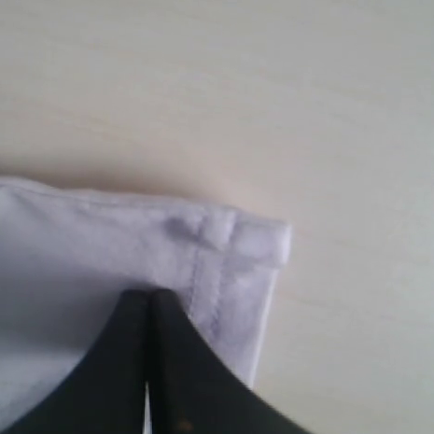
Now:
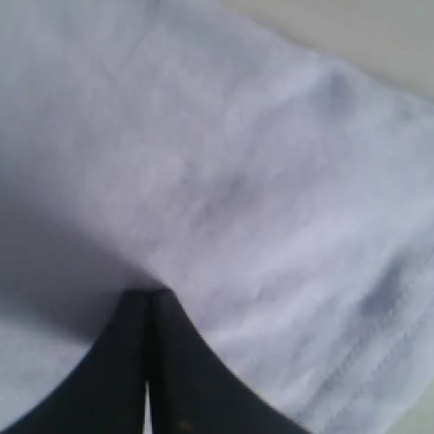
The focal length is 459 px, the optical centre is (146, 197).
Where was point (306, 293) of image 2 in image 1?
hidden
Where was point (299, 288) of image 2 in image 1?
hidden
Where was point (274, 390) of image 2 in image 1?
out of view
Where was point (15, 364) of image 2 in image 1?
out of view
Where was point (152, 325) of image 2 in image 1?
on the gripper
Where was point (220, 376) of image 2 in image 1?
on the gripper
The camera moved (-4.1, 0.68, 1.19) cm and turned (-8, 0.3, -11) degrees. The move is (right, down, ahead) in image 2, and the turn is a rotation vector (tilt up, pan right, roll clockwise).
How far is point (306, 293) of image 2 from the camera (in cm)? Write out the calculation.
In image 1: hidden, so can't triangulate
Depth by eye ≈ 12.6 cm
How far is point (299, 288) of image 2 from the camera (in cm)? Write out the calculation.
In image 1: hidden, so can't triangulate
Depth by eye ≈ 12.4 cm
